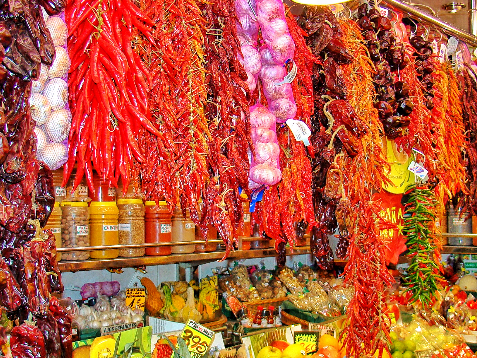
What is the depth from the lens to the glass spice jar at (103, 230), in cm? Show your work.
Opposite edges: (103, 201), (104, 258)
Real size across the view ≈ 32.3 cm
Size in pixels = √((104 − 103)² + (258 − 201)²) = 57 px
Focal length ≈ 570 px
Depth = focal length × real size ÷ size in pixels = 570 × 32.3 ÷ 57 = 323.0 cm
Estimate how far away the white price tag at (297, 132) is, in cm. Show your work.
Opposite edges: (293, 118), (309, 145)
Real size across the view ≈ 13.1 cm
Size in pixels = √((309 − 293)² + (145 − 118)²) = 31 px
Depth = focal length × real size ÷ size in pixels = 570 × 13.1 ÷ 31 = 240.9 cm
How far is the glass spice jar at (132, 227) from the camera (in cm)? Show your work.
Opposite edges: (130, 198), (132, 256)
Real size across the view ≈ 34.2 cm
Size in pixels = √((132 − 130)² + (256 − 198)²) = 58 px
Depth = focal length × real size ÷ size in pixels = 570 × 34.2 ÷ 58 = 336.1 cm
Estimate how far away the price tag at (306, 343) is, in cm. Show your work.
Opposite edges: (294, 342), (318, 342)
Real size across the view ≈ 16.3 cm
Size in pixels = 318 − 294 = 24 px
Depth = focal length × real size ÷ size in pixels = 570 × 16.3 ÷ 24 = 387.1 cm
